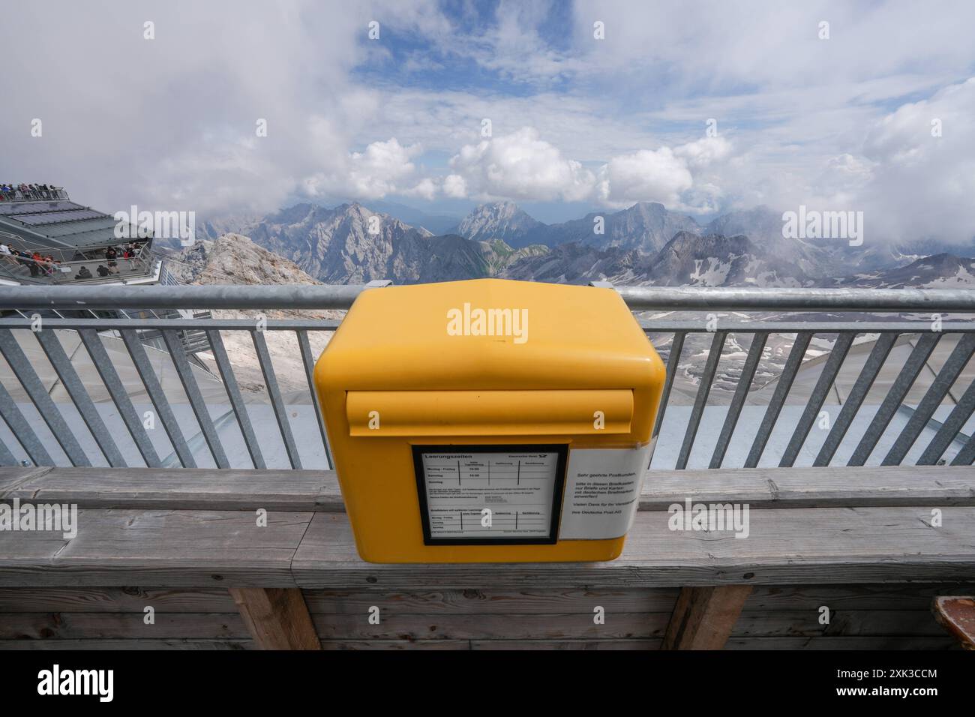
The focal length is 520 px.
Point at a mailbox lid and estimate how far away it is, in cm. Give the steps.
Pixel: (491, 343)
Edge pixels: (328, 346), (646, 340)
Apparent size = √((646 − 328)² + (346 − 340)²) = 318 px
Real size ≈ 45.1 cm
Distance from the camera = focal length × real size / apparent size = 520 × 45.1 / 318 = 73.7 cm
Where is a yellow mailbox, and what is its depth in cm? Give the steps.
Pixel: (490, 419)
Edge pixels: (327, 419), (652, 422)
Apparent size = √((652 − 327)² + (422 − 419)²) = 325 px
Real size ≈ 48.9 cm
Distance from the camera = focal length × real size / apparent size = 520 × 48.9 / 325 = 78.2 cm
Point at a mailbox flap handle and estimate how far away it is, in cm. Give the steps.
Pixel: (490, 412)
Edge pixels: (347, 414), (632, 412)
Apparent size = √((632 − 347)² + (414 − 412)²) = 285 px
Real size ≈ 40.6 cm
Distance from the camera = focal length × real size / apparent size = 520 × 40.6 / 285 = 74.1 cm
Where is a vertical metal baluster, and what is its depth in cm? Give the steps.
Pixel: (235, 397)
Edge pixels: (211, 328), (260, 467)
Apparent size = √((260 − 211)² + (467 − 328)²) = 147 px
Real size ≈ 36.8 cm
Distance from the camera = focal length × real size / apparent size = 520 × 36.8 / 147 = 130.2 cm
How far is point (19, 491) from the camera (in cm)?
117.3
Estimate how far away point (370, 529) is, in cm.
88.3
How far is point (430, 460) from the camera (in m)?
0.802
